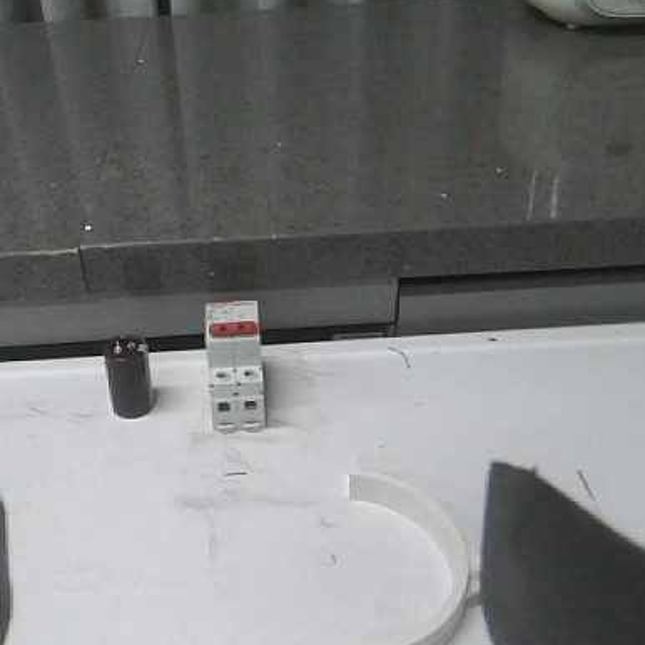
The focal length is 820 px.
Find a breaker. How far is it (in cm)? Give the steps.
Location: (231, 323)
Edges: (230, 303), (239, 428)
Size in pixels = sqrt((239 - 230)^2 + (428 - 303)^2) = 125 px
Physical size: about 8.2 cm
Distance = focal length * physical size / size in pixels = 820 * 8.2 / 125 = 53.8 cm
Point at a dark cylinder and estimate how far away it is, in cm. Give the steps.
Location: (124, 353)
Edges: (124, 336), (133, 417)
Size in pixels = sqrt((133 - 124)^2 + (417 - 336)^2) = 81 px
Physical size: about 5.7 cm
Distance = focal length * physical size / size in pixels = 820 * 5.7 / 81 = 57.7 cm
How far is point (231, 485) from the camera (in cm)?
50.7
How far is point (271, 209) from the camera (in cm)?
60.0
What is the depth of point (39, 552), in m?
0.47
